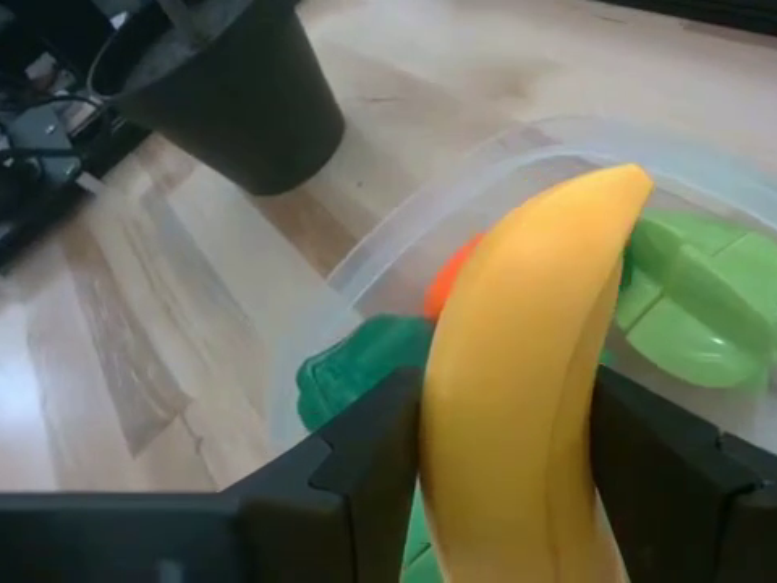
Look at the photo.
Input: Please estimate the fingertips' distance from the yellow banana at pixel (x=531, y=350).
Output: 1.0 in
